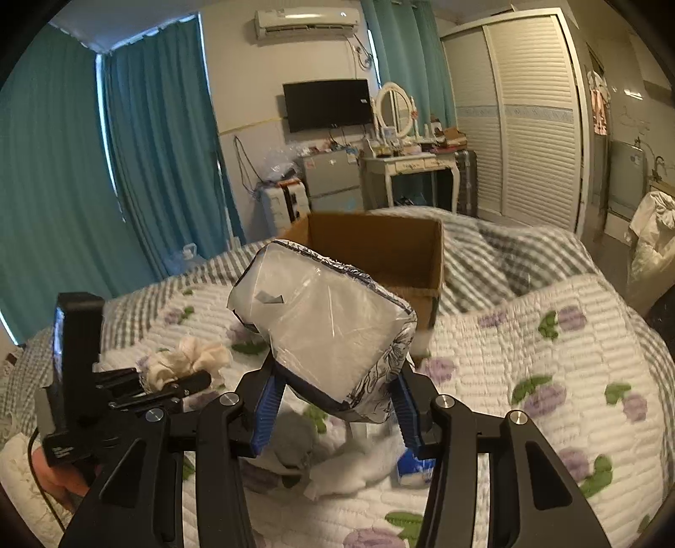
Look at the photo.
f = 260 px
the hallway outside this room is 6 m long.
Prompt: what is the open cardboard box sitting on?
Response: on the bed

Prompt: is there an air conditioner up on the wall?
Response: yes, there is

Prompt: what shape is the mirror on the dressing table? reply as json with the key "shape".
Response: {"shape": "oval"}

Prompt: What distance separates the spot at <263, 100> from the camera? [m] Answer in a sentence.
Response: From the lens, the spot at <263, 100> is about 1.60 m away.

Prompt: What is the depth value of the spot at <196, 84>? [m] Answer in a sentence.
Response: In this image, the depth of the spot at <196, 84> is roughly 1.41 m.

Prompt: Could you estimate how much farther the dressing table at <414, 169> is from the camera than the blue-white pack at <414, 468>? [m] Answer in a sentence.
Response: From the viewpoint, the dressing table at <414, 169> is farther than the blue-white pack at <414, 468> by approximately 1.64 m.

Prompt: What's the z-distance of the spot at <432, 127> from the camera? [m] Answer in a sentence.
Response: The spot at <432, 127> lies at roughly 2.02 m from the camera.

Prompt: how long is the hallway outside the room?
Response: the hallway is 6 m long.

